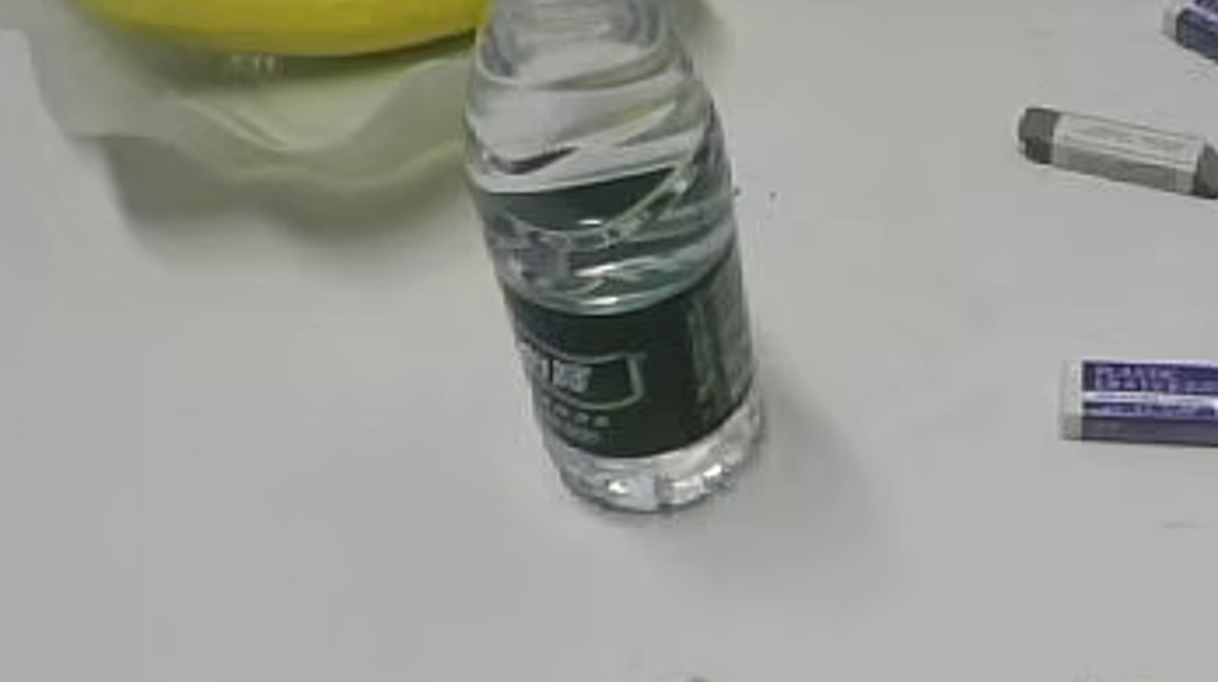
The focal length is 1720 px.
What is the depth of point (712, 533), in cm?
43.5
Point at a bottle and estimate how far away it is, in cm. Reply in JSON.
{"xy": [614, 243], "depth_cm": 36.3}
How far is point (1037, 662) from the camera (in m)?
0.403
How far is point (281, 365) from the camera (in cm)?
48.4
